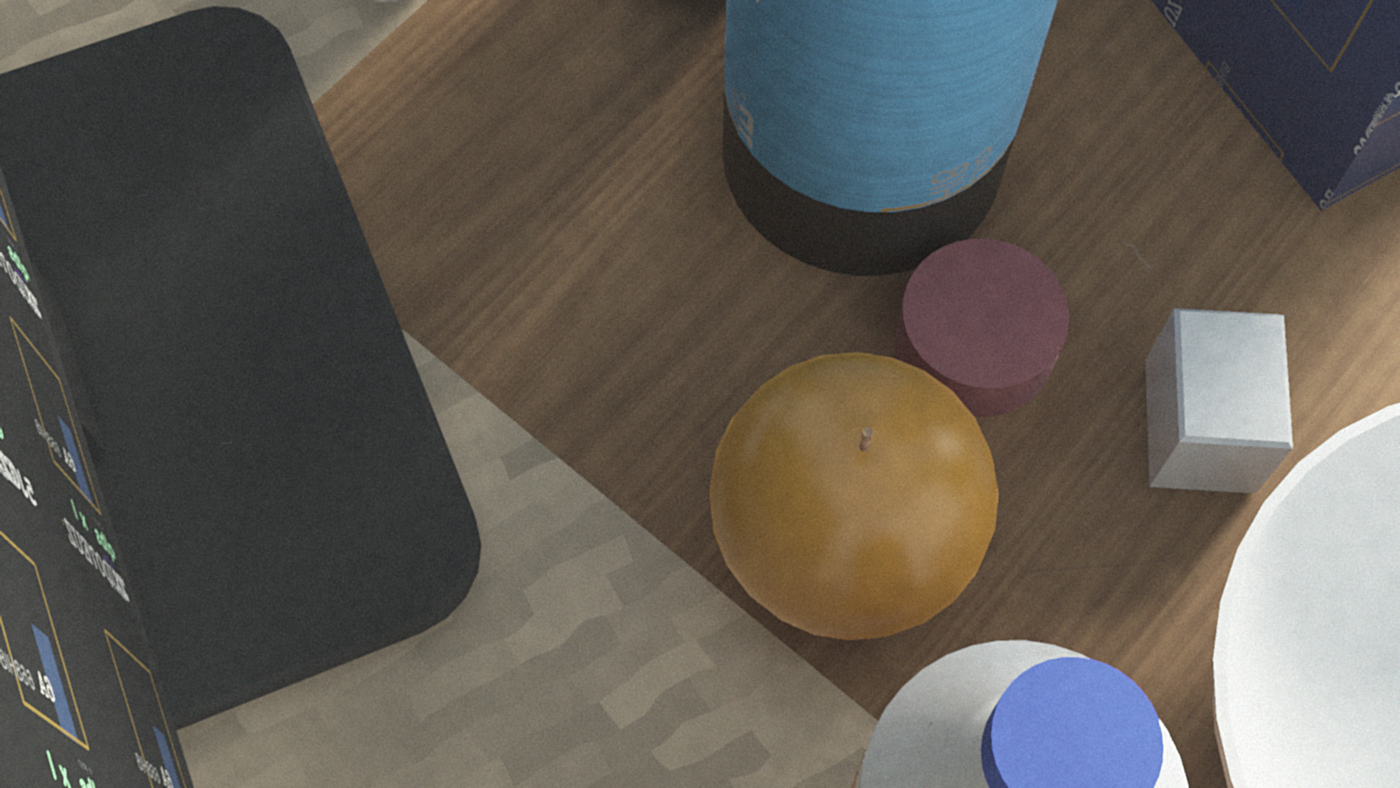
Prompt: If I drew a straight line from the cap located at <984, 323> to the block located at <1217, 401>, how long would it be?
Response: 2.7 inches

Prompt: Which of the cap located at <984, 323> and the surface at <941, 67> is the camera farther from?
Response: The cap located at <984, 323> is the more distant one.

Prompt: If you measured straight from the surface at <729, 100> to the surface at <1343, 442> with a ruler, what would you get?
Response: Approximately 7.6 inches.

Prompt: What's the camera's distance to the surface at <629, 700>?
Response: Its depth is about 19.7 inches.

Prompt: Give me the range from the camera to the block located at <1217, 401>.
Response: It's about 19.5 inches away.

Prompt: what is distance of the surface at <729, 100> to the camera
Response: Roughly 20.6 inches from the viewpoint.

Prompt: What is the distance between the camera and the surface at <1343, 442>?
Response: The camera is 18.3 inches from the surface at <1343, 442>.

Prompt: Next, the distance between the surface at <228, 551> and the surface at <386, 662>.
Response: Best guess: 2.1 inches.

